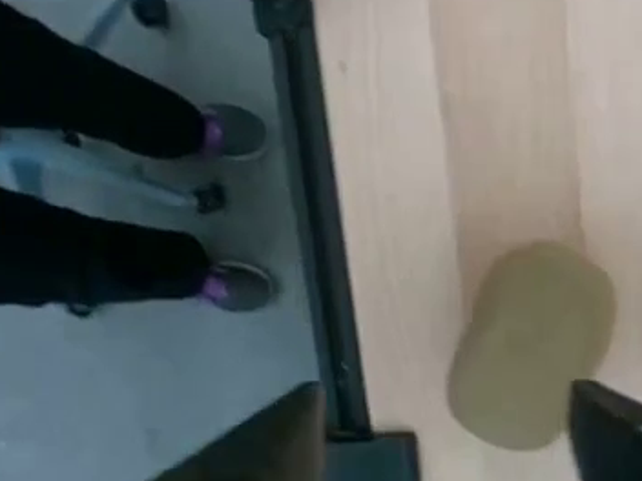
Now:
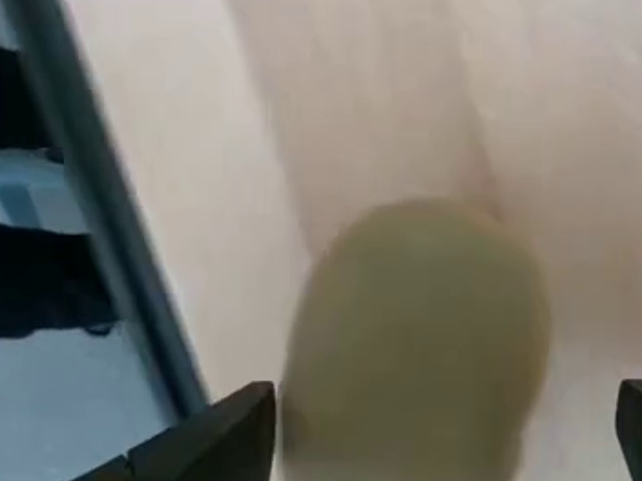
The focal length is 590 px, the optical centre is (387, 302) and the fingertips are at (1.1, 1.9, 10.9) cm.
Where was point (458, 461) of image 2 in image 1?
[549, 395]
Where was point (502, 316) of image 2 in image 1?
[586, 319]
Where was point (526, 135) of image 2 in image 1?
[606, 206]
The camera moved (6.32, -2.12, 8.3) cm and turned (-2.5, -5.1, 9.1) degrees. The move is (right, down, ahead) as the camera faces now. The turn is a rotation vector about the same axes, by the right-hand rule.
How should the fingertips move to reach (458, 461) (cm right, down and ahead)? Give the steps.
Match in image 1: (549, 395)
Lens distortion: small
Corrected for the turn = (549, 395) rotated by (2.5, 5.1, -9.1) degrees = (617, 340)
Disparity in x = 617 - 458 = 159 px
Pixels from centre = 617 - 387 = 230 px
Depth = (focal length · move right - pixels from centre · move ahead) / disparity = (590 · 6.32 - 230 · 8.3) / 159 = (3728.8 - 1909) / 159 = 1819.8 / 159 = 11.4 cm
Right of the camera = (x - centre x) · depth / focal length = (458 - 387) · 11.4 / 590 = 1.4 cm
Down from the camera = (y - centre y) · depth / focal length = (461 - 302) · 11.4 / 590 = 3.1 cm
Offset = (right, down, depth) - fingertips = (1.4, 3.1, 11.4) - (1.1, 1.9, 10.9) = (0.3, 1.2, 0.5) cm
Between the fingers? maybe
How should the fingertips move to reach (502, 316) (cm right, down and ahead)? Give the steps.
Match in image 1: (586, 319)
Lens distortion: small
Corrected for the turn = (586, 319) rotated by (2.5, 5.1, -9.1) degrees = (645, 256)
Disparity in x = 645 - 502 = 143 px
Pixels from centre = 645 - 387 = 258 px
Depth = (focal length · move right - pixels from centre · move ahead) / disparity = (590 · 6.32 - 258 · 8.3) / 143 = (3728.8 - 2141.4) / 143 = 1587.4 / 143 = 11.1 cm
Right of the camera = (x - centre x) · depth / focal length = (502 - 387) · 11.1 / 590 = 2.2 cm
Down from the camera = (y - centre y) · depth / focal length = (316 - 302) · 11.1 / 590 = 0.3 cm
Offset = (right, down, depth) - fingertips = (2.2, 0.3, 11.1) - (1.1, 1.9, 10.9) = (1.1, -1.6, 0.2) cm
Between the fingers? maybe
